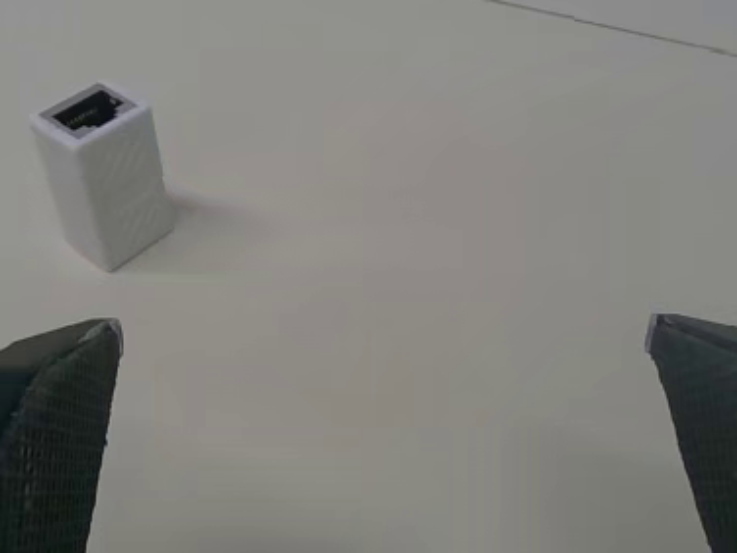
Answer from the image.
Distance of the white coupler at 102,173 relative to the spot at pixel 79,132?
0.010 m
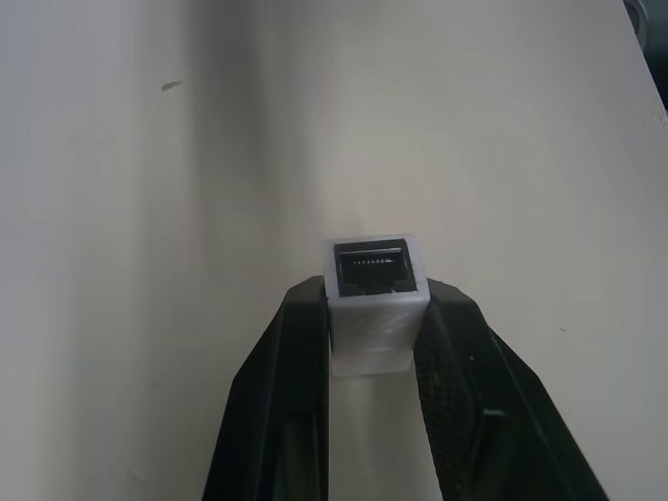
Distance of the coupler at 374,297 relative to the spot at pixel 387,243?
0.012 m
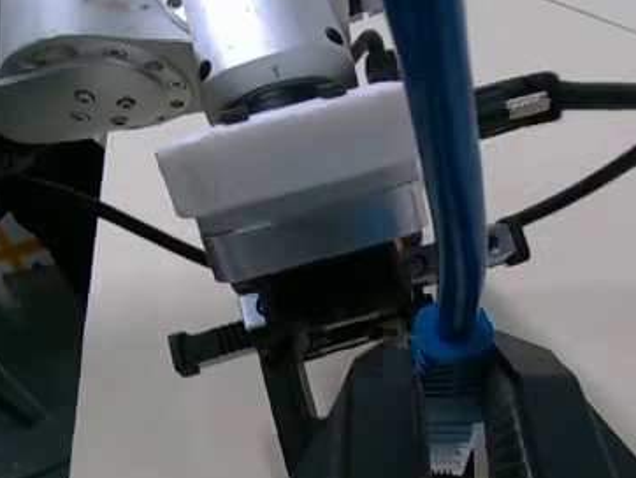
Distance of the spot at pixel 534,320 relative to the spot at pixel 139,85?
0.164 m
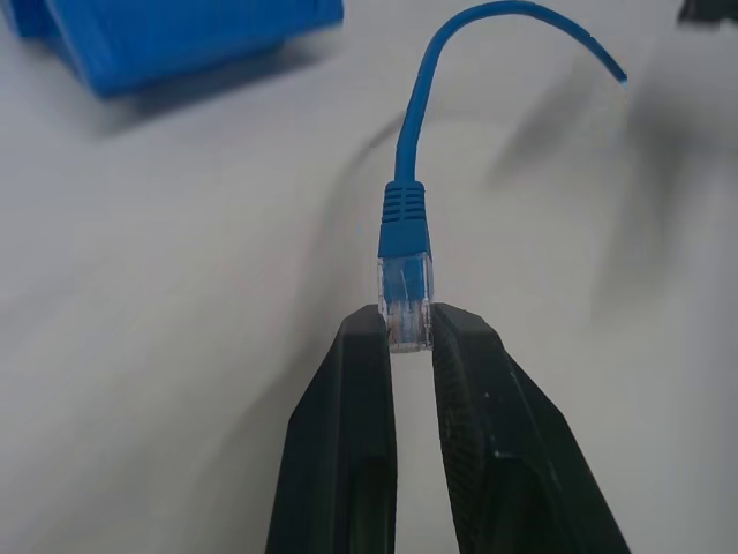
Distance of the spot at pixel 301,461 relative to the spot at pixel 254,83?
0.178 m
